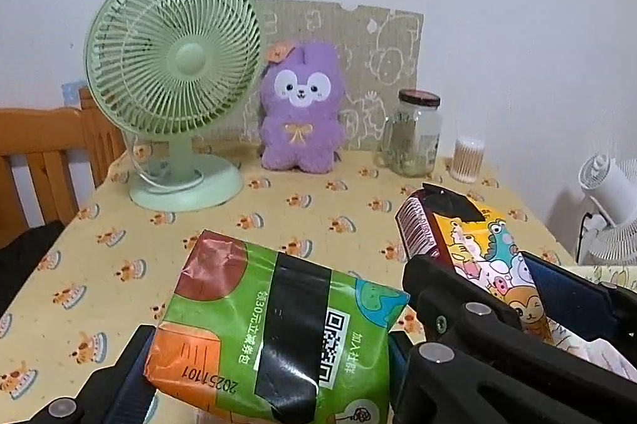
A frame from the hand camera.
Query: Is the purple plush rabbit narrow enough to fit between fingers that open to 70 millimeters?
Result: nope
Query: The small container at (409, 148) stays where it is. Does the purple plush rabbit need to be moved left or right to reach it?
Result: right
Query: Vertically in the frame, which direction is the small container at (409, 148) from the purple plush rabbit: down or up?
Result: down
